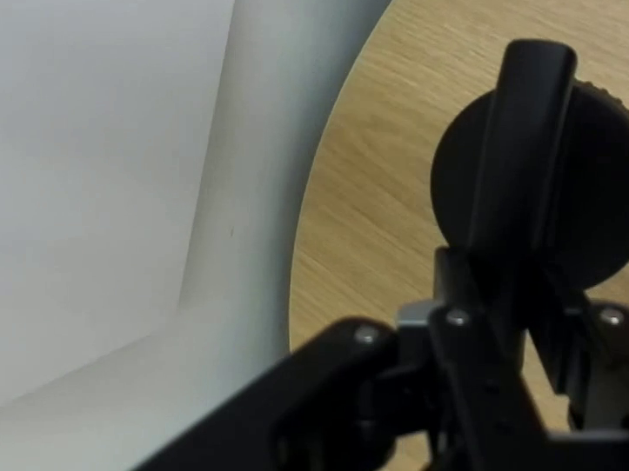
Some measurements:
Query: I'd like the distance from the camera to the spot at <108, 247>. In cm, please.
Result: 32.1
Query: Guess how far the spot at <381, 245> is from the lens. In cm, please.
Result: 44.3
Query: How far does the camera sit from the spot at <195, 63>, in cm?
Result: 32.8
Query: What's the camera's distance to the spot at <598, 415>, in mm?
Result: 108
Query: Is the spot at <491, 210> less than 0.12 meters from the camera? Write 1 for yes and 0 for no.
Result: 0
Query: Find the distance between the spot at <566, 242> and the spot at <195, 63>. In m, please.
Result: 0.218
